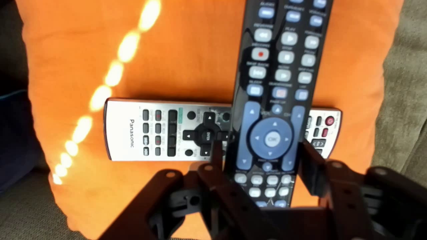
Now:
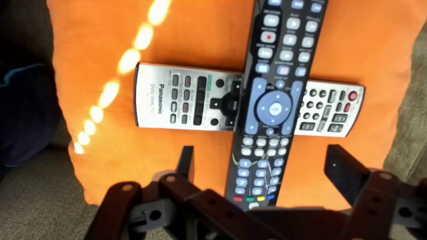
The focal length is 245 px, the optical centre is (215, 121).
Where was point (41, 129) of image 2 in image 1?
[24, 155]
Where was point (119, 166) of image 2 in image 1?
[98, 195]
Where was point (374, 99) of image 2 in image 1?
[347, 121]
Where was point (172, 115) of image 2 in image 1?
[145, 148]
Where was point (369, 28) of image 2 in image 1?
[335, 55]
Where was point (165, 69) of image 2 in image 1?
[135, 105]
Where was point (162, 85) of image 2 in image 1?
[132, 120]
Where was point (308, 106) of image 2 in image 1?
hidden
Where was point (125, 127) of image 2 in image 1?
[101, 160]
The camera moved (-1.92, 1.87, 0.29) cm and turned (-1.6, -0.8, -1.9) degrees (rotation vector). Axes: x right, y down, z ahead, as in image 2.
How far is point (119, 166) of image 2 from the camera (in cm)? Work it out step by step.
Match in image 1: (98, 195)
Lens distortion: small
Without the rotation = (98, 195) rotated by (1.6, 0.8, 1.9) degrees = (101, 183)
Disparity in x = 101 - 119 = -18 px
Pixels from centre = 101 - 215 = -114 px
Depth = (focal length · move right - pixels from centre · move ahead) / disparity = (245 · (-1.92) - (-114) · 0.29) / (-18) = (-470.4 - (-33.06)) / (-18) = -437.34 / (-18) = 24.3 cm
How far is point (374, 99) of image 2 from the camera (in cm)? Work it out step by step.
Match in image 1: (347, 121)
Lens distortion: small
Without the rotation = (347, 121) rotated by (1.6, 0.8, 1.9) degrees = (352, 119)
Disparity in x = 352 - 374 = -22 px
Pixels from centre = 352 - 215 = 137 px
Depth = (focal length · move right - pixels from centre · move ahead) / disparity = (245 · (-1.92) - 137 · 0.29) / (-22) = (-470.4 - 39.73) / (-22) = -510.13 / (-22) = 23.2 cm
